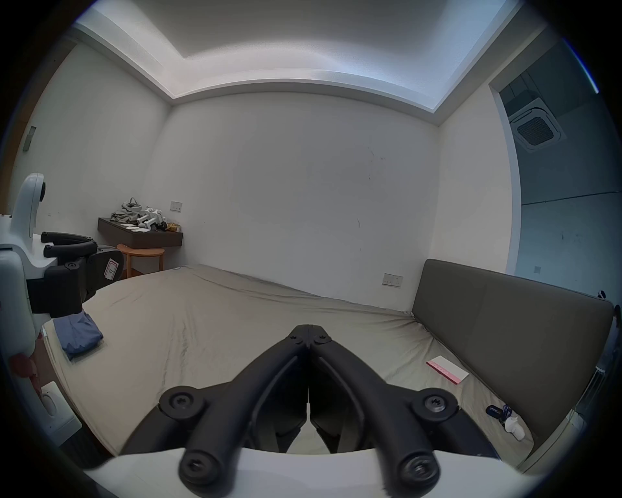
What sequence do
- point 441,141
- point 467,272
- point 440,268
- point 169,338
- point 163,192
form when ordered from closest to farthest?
point 169,338 → point 467,272 → point 440,268 → point 441,141 → point 163,192

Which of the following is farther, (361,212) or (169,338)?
(361,212)

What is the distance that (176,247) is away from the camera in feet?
5.199

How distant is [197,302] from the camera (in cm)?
85.9

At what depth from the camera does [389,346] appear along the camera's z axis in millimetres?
824

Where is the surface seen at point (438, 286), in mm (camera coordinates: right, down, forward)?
(908, 264, 1093)

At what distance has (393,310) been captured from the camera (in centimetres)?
144.4

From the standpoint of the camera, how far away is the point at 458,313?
80.5 centimetres

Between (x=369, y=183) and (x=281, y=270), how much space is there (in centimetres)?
102.7

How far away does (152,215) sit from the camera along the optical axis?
4.100 feet

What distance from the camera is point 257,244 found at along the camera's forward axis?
151.1 cm

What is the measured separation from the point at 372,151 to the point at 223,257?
1619mm

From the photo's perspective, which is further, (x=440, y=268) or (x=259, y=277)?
(x=259, y=277)

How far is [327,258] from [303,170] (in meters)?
0.761

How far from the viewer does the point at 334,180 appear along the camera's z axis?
1.435m

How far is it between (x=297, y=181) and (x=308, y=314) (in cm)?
103.9

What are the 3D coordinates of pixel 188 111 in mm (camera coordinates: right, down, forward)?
(-1501, -1679, 1487)

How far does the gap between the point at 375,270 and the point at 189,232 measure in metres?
1.776

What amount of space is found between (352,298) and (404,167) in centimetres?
122.7

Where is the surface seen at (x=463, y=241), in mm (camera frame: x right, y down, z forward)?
(1041, -57, 976)

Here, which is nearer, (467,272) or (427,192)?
(467,272)

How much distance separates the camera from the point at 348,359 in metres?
0.070

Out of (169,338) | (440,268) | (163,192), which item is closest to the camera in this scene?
(169,338)
